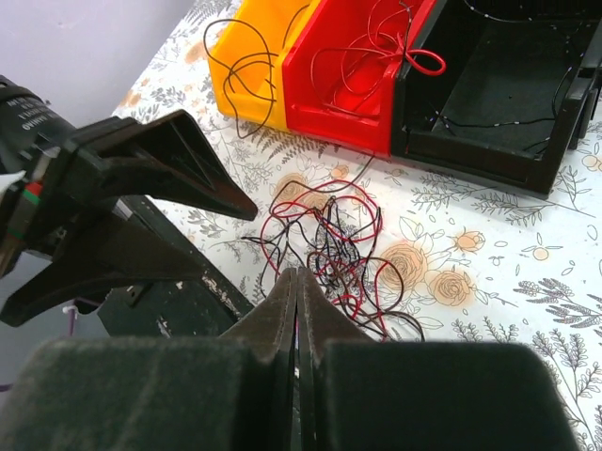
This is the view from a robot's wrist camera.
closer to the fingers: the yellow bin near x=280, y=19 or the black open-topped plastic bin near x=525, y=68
black open-topped plastic bin
